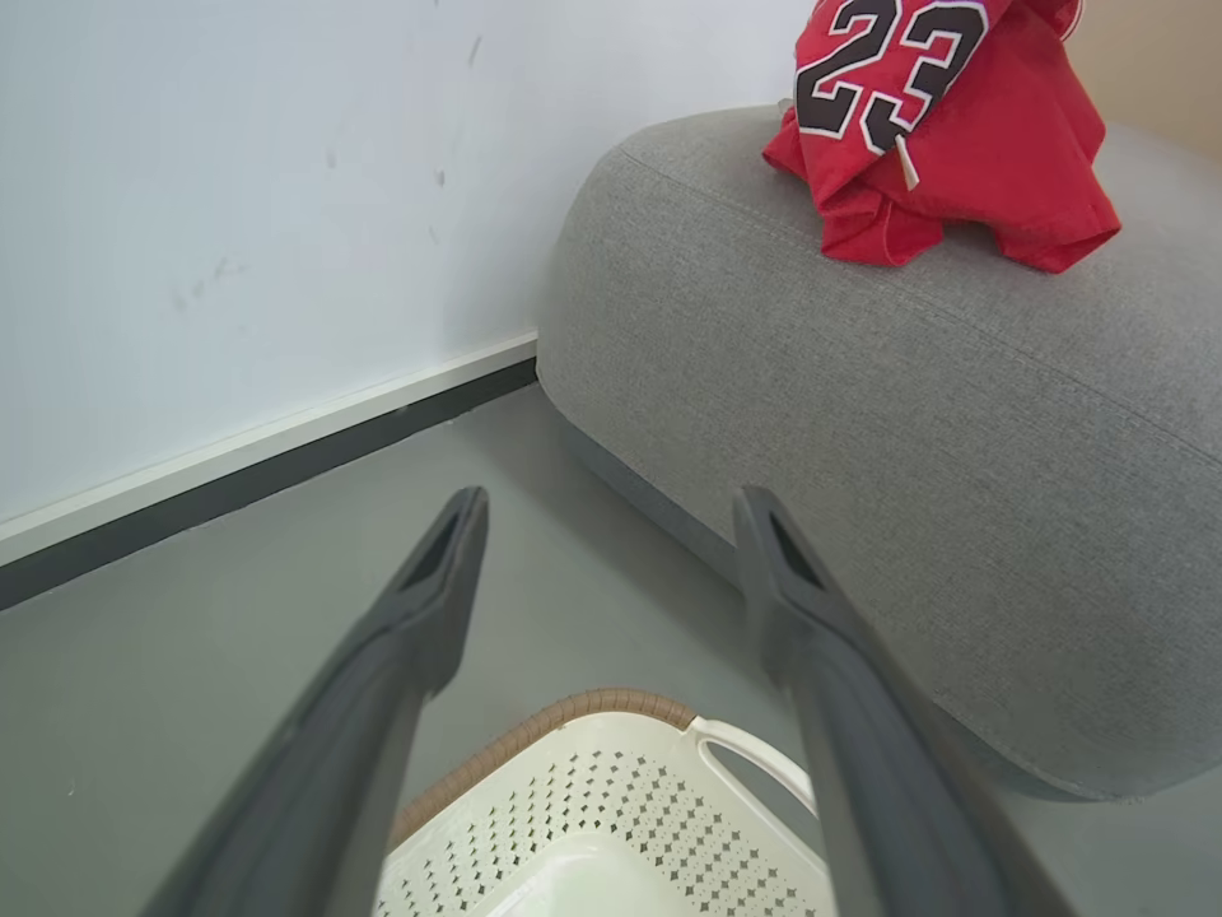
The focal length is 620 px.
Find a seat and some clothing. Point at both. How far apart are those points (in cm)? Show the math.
Seat: at (1002, 511), depth ≈ 32.9 cm
Clothing: at (936, 152), depth ≈ 31.6 cm
Offset across the image ≈ 19.4 cm
Depth offset = 32.9 − 31.6 = 1.3 cm
Distance = √(offset across the image² + depth offset²) = √(19.4² + 1.3²) = 19.4 cm
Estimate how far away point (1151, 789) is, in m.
0.355
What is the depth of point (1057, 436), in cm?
31.0
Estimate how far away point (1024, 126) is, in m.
0.305
